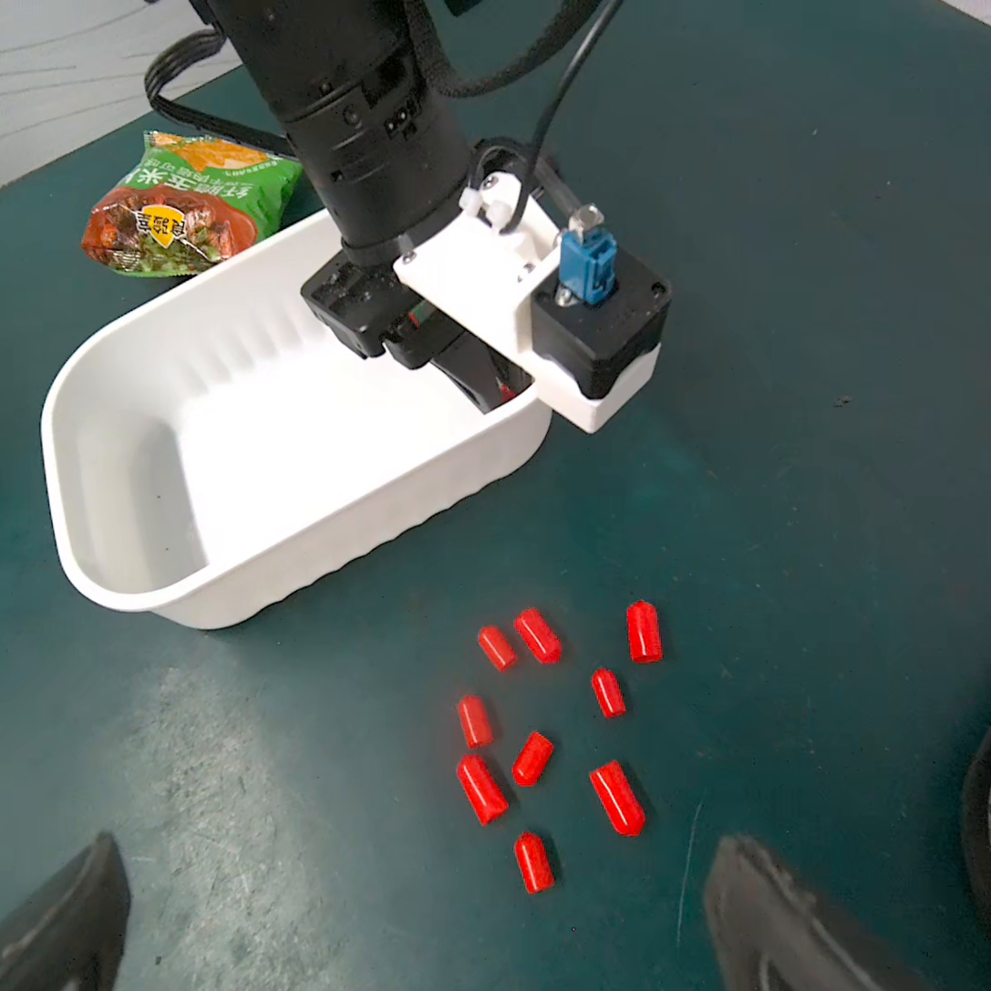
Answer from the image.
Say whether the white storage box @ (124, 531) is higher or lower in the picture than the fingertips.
higher
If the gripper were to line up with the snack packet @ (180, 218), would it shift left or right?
left
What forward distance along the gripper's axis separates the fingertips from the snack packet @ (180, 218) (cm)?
37.2
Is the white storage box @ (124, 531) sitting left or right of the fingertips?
left
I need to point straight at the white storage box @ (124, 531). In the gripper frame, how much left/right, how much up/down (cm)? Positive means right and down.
[-15.2, 5.5]
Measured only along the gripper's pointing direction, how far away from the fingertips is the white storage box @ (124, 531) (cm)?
22.7
